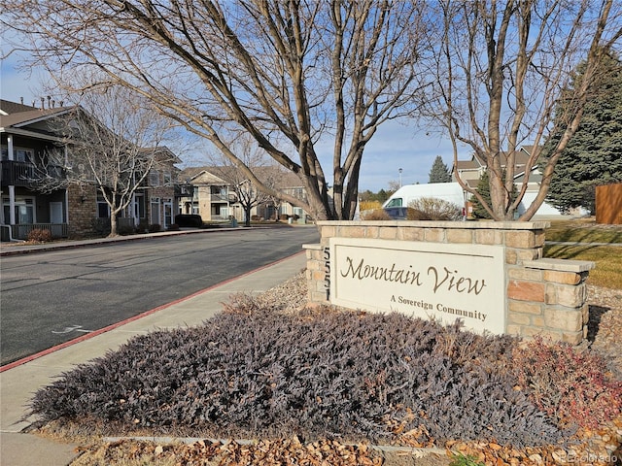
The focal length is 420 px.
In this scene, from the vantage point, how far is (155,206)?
1526 inches

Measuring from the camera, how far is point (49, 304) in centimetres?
794

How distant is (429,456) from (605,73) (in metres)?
5.91

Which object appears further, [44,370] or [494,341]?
[44,370]

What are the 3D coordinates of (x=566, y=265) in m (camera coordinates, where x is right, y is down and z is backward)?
(2.35, 0.30, -3.86)

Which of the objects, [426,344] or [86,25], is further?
[86,25]

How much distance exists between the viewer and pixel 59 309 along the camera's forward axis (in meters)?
7.64

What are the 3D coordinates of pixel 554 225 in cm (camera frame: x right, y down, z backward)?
(1155, -35, -1988)

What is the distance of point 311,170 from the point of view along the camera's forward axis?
6836 mm

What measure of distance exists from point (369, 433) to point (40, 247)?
21.4m

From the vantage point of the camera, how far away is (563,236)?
14.3m

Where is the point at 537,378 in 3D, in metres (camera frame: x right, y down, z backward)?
(1.75, 1.12, -3.23)

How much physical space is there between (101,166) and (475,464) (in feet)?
87.9

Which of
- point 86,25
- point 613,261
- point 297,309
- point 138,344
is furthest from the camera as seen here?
point 613,261

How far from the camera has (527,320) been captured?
4152mm

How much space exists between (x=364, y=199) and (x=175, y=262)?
6562 cm

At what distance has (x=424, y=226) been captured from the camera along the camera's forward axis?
16.0 feet

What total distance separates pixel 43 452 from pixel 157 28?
4.81 meters

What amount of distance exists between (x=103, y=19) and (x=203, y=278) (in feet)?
23.5

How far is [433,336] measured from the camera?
4.07 m

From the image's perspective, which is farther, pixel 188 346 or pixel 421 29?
pixel 421 29

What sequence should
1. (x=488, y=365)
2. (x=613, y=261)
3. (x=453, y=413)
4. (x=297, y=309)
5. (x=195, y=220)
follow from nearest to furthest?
(x=453, y=413), (x=488, y=365), (x=297, y=309), (x=613, y=261), (x=195, y=220)

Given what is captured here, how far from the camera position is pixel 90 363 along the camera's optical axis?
15.1 ft
